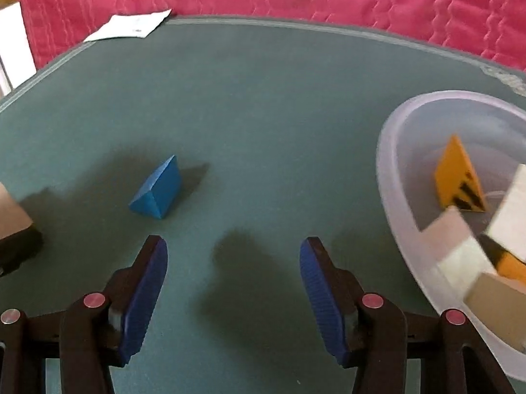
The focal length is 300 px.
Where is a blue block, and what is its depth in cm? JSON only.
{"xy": [153, 199], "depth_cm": 16.3}
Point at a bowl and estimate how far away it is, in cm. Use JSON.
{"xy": [406, 166], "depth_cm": 16.5}
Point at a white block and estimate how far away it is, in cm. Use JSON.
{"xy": [461, 259], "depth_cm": 9.7}
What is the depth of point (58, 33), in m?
0.63
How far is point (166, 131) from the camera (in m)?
0.24
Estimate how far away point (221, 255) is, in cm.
15.3
